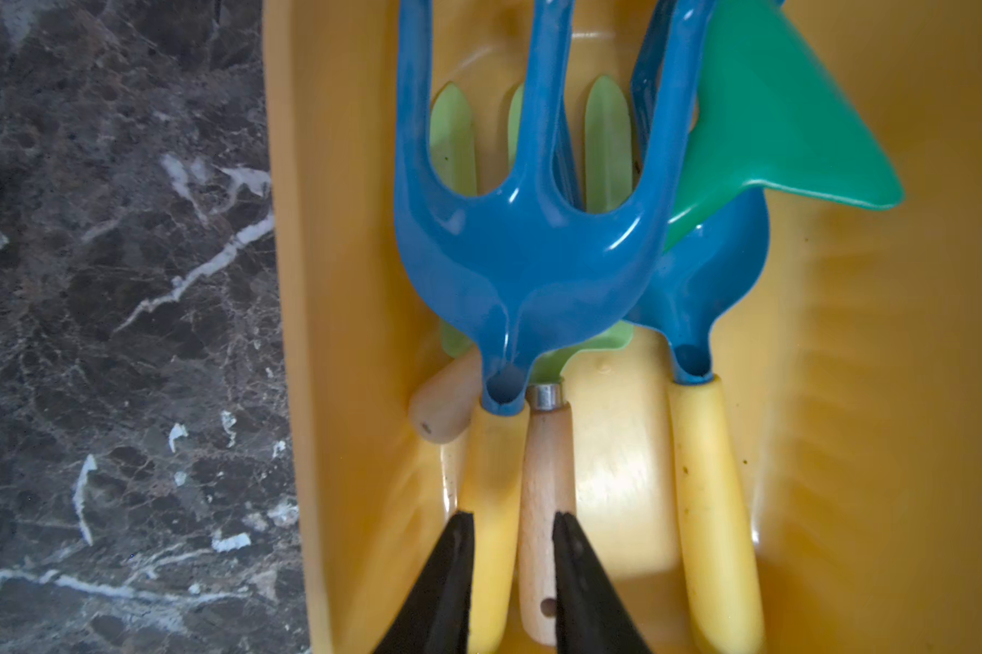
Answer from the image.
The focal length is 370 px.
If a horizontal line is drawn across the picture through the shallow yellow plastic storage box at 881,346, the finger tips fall below it.
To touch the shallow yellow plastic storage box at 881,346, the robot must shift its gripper 11.1 cm right, 3.4 cm up and 3.3 cm forward.
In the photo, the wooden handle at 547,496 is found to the right of the gripper.
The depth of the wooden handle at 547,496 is 12.3 cm.
